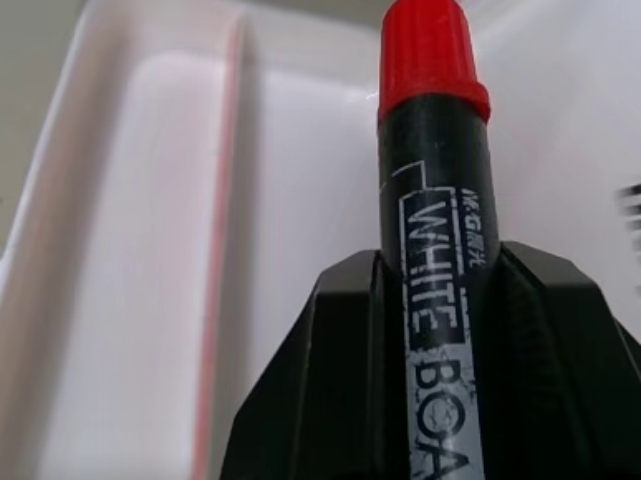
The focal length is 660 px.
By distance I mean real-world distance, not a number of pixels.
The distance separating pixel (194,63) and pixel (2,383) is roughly 9.7 cm.
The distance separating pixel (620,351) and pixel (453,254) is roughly 2.5 cm.
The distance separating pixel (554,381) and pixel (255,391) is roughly 3.0 cm.
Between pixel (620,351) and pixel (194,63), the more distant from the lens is pixel (194,63).
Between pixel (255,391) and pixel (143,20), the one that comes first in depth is pixel (255,391).
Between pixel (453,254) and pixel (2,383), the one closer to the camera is pixel (453,254).
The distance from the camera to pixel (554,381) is 6.3 cm.
